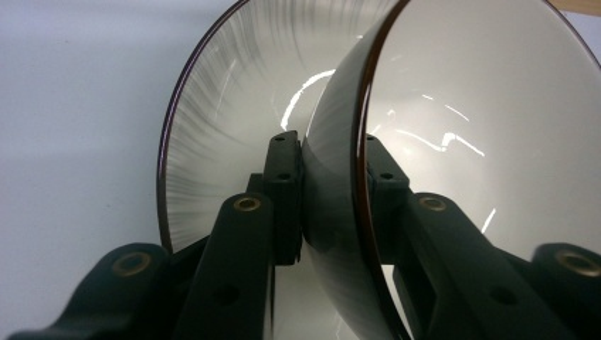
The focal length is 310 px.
Question: I want to know how far the bowl @ x=461, y=106 is from the camera. Answer in mm. A rough figure will do. Spell it out.
Answer: One hundred twenty-nine millimetres

Question: I want to know how far the plate @ x=220, y=114 is from the camera. Answer in mm. A rough figure will do. Spell it out.
Answer: One hundred four millimetres

Question: Estimate the extra distance from the camera to pixel x=90, y=13 compared with pixel x=418, y=276. Answer in mm. A rough figure will do. Spell it out.
Answer: Forty-six millimetres

